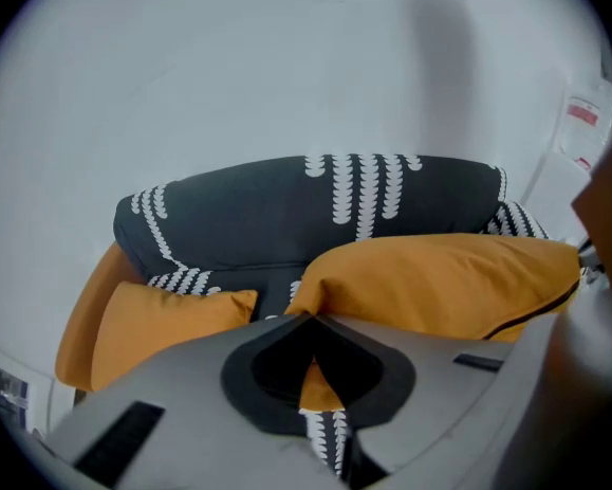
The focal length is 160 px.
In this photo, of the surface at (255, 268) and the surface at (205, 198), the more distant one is the surface at (255, 268).
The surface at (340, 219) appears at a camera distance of 38.5 centimeters.
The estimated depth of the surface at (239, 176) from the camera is 32.6 centimeters.
